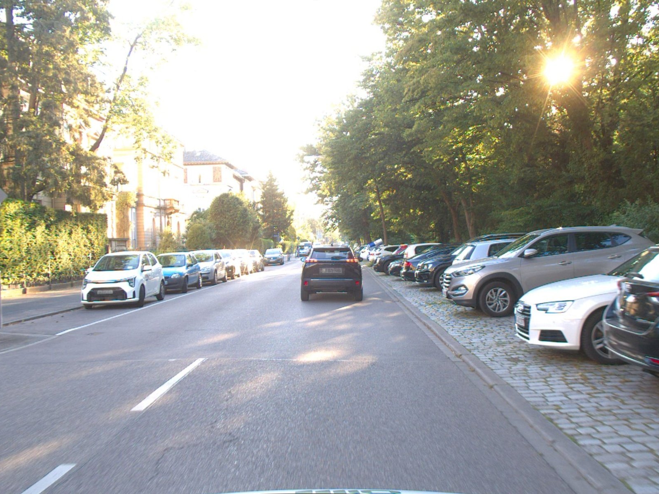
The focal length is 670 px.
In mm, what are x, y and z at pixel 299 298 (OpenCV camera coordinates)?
(-906, 1475, 20100)

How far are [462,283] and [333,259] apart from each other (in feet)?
16.6

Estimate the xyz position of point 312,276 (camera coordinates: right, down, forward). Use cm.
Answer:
(-47, 75, 1813)

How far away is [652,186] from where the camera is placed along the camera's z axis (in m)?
19.8

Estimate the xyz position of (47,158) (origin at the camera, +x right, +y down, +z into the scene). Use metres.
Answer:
(-10.67, -3.19, 24.89)

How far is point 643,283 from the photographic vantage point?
6588 mm

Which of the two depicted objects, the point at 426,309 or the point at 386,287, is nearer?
the point at 426,309

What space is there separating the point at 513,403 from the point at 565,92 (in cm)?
1602

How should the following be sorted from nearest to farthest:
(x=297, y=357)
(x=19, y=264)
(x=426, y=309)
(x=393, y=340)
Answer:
1. (x=297, y=357)
2. (x=393, y=340)
3. (x=426, y=309)
4. (x=19, y=264)

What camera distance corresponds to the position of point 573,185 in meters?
24.8

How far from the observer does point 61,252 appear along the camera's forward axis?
27.0m

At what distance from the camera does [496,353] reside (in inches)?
372

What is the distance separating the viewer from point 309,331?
12282 millimetres

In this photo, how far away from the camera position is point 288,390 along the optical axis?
7.22 metres

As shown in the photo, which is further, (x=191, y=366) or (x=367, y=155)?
(x=367, y=155)

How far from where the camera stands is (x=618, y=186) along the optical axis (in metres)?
24.5

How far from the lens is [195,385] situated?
24.3 ft

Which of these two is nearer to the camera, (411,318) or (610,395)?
(610,395)

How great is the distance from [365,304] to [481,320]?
16.9ft

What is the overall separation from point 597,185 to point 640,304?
55.0 ft

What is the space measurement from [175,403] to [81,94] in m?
21.6

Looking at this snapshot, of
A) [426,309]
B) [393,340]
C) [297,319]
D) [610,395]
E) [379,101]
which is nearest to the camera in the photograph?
[610,395]

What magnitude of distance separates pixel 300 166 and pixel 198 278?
55.2 metres
